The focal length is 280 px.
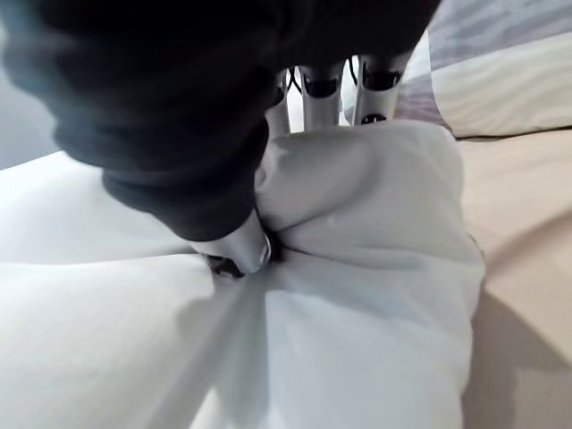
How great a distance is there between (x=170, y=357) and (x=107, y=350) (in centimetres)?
2.7

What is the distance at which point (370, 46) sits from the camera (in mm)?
69

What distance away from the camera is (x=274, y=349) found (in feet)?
0.341

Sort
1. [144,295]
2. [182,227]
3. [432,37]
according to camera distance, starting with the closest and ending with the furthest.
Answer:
[182,227]
[144,295]
[432,37]

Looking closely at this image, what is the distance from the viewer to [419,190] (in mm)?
101

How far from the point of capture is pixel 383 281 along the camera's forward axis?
10.3 cm

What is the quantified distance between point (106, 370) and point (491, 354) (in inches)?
7.30

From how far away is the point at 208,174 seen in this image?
0.074 m

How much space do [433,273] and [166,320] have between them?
0.109 metres

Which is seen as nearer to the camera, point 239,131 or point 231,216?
point 239,131

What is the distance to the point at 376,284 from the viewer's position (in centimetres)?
10.3

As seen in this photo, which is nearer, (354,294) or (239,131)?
(239,131)

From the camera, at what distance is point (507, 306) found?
168 mm

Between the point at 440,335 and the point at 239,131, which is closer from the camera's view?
the point at 239,131

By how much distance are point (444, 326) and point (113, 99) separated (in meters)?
0.114

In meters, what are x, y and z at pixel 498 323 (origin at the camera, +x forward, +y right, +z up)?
(0.163, 0.130, -0.055)

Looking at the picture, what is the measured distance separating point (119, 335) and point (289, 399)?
0.251 feet

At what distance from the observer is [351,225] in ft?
0.343

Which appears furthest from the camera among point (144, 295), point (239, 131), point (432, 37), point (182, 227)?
point (432, 37)

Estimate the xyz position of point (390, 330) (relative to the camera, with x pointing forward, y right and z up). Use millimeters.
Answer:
(96, 40, -35)

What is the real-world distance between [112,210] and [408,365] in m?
0.160

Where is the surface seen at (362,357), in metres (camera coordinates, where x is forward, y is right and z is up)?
(0.092, 0.029, -0.042)

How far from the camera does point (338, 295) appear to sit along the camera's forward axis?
106mm
